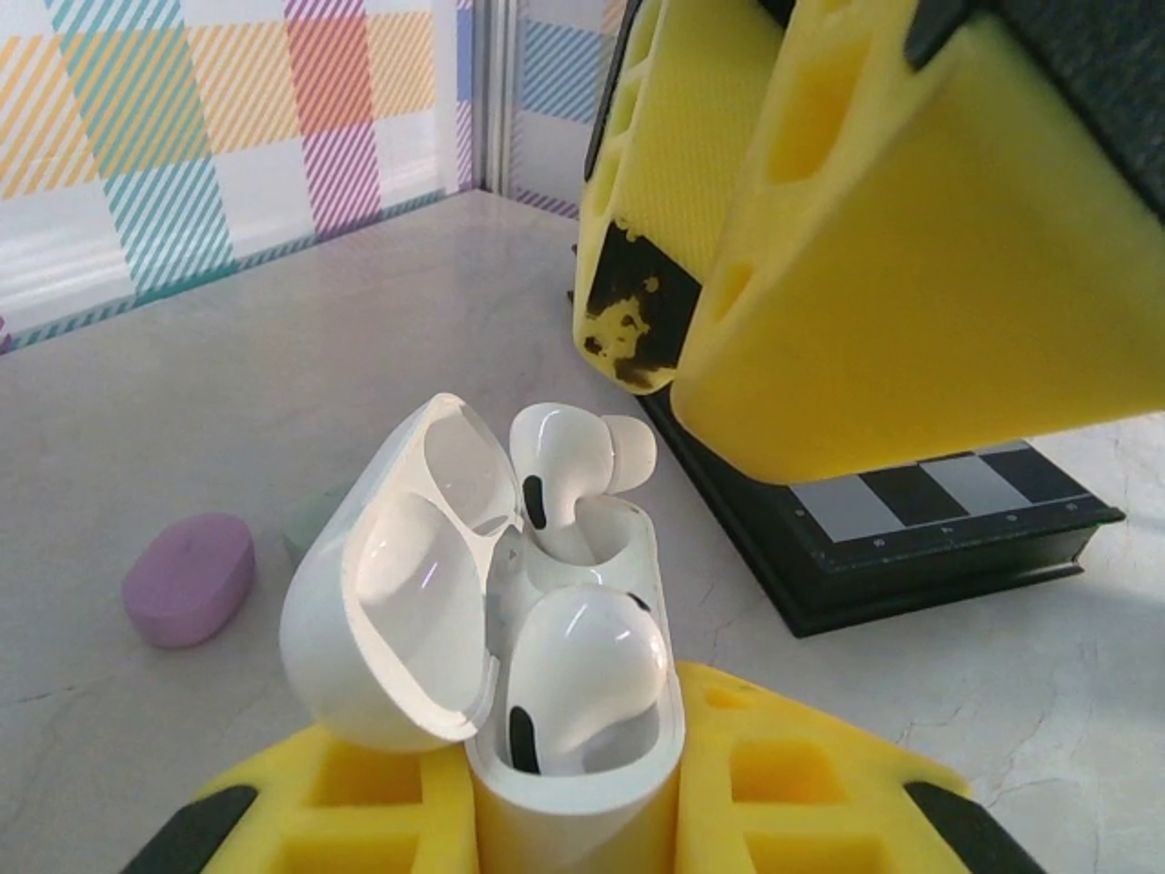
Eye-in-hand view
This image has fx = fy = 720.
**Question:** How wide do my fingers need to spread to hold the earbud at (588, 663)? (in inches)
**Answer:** 0.6 in

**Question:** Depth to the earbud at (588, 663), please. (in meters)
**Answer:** 0.064 m

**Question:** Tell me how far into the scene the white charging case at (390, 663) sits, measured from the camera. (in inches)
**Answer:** 2.3 in

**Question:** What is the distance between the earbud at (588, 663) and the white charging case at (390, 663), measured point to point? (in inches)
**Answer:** 0.7 in

